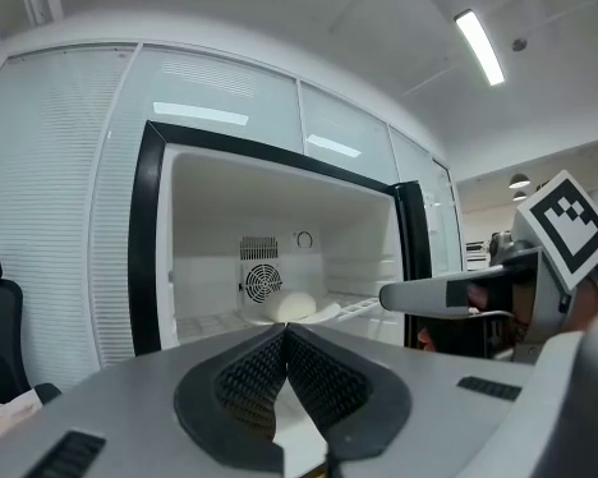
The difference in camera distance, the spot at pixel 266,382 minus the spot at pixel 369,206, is -27 centimeters.
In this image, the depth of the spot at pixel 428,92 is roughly 198 centimeters.
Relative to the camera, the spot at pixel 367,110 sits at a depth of 160 centimeters.
